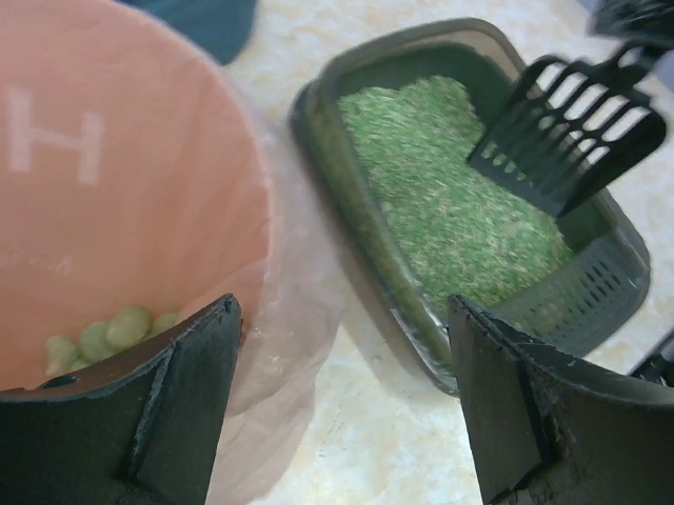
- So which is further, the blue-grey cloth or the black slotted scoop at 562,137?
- The blue-grey cloth is farther.
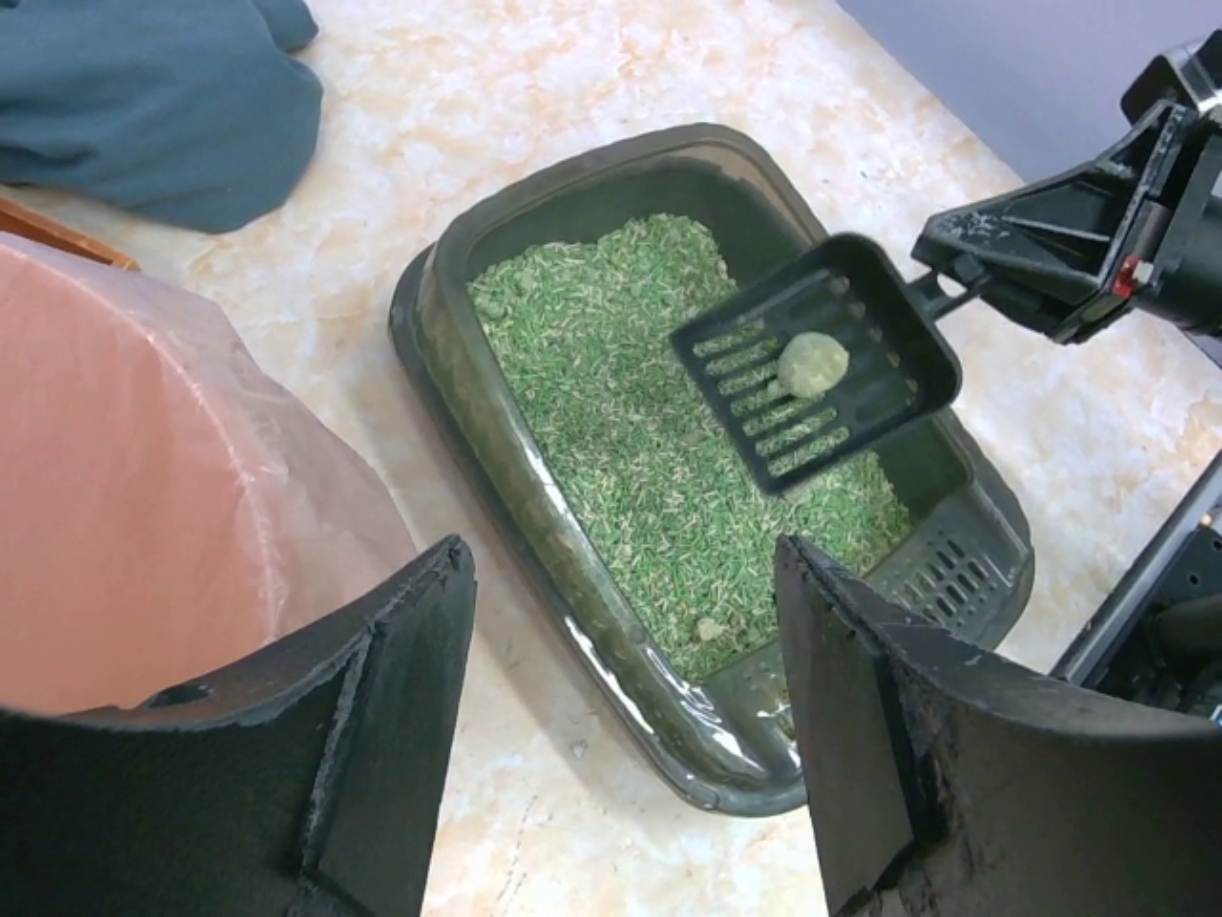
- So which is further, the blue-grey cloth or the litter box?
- The blue-grey cloth is farther.
